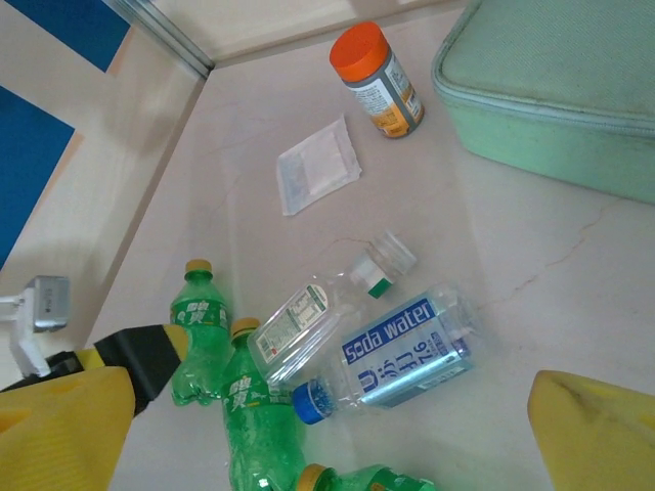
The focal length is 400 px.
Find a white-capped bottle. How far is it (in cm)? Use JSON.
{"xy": [325, 304], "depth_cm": 32.5}
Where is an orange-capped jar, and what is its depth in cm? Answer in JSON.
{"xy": [362, 58], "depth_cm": 34.1}
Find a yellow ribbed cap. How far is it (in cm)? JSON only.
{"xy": [244, 326], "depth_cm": 39.1}
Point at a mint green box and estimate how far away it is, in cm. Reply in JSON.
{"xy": [544, 84], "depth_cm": 25.6}
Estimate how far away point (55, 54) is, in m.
0.597
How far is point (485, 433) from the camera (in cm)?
28.1
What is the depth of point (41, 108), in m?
0.591
